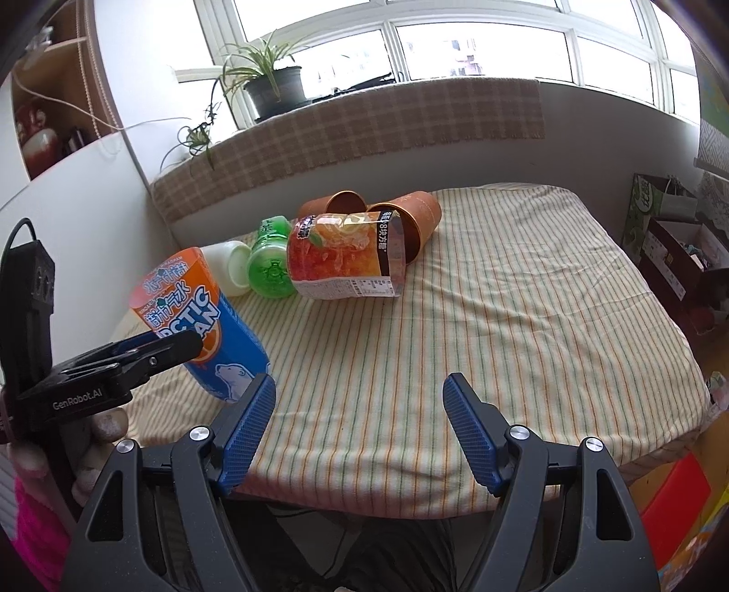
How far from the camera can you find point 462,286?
0.25 metres

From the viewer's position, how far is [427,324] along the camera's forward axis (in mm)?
232

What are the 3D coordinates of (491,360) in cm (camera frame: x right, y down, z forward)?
(9.8, 4.3, 18.8)

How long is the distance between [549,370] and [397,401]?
4.46 inches

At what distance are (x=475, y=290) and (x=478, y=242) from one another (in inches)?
3.26

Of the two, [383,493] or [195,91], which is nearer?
[383,493]

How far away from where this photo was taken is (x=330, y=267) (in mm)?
231

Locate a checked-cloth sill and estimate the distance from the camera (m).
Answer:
(365, 137), 0.457 m

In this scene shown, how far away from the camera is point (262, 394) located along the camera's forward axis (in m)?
0.10

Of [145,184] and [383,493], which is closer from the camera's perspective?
[383,493]

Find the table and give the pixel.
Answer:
(501,319)

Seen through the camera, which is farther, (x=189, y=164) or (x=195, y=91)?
(x=195, y=91)

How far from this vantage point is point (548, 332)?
0.18m

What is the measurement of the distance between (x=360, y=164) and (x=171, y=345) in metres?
0.47

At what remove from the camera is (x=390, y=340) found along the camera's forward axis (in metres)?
0.23

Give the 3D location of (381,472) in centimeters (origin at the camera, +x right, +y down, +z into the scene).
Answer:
(1.4, 10.5, 15.0)

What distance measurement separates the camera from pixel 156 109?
0.51 m

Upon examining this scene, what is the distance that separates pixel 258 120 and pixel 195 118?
0.39m

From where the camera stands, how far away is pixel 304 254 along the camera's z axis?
0.23 meters

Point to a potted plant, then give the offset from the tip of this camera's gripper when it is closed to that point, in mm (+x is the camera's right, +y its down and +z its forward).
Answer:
(274, 91), offset (-190, -506, 345)
